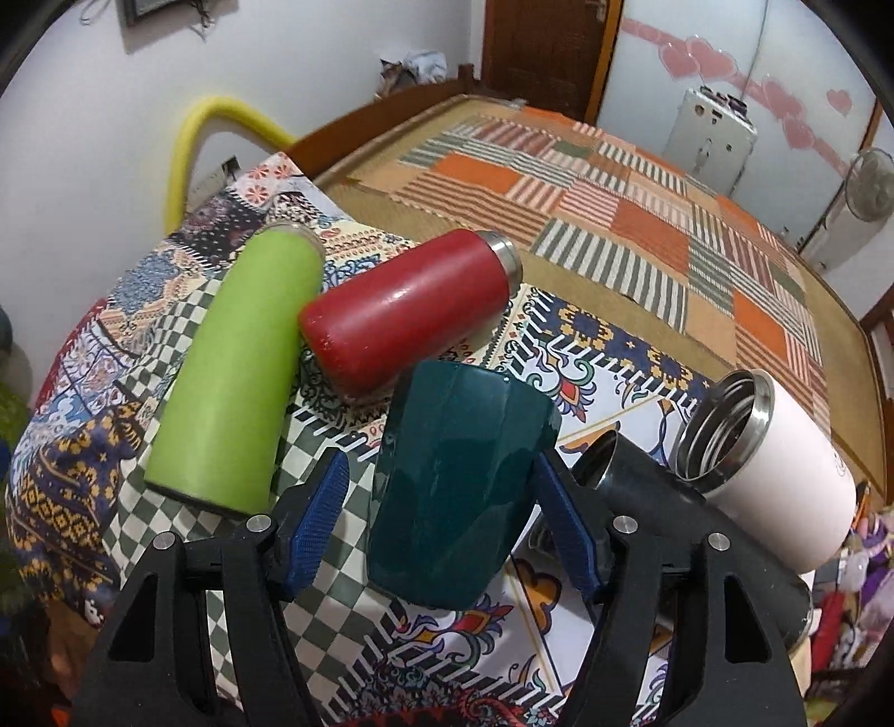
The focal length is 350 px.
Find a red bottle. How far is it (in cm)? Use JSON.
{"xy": [403, 314], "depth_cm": 16.1}
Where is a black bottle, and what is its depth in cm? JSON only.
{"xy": [654, 504], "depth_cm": 10.2}
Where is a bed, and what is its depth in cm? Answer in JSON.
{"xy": [615, 190], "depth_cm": 63.4}
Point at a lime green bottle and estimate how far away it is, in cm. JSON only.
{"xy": [235, 369], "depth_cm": 13.9}
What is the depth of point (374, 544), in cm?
11.0
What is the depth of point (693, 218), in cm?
61.9
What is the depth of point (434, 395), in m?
0.120
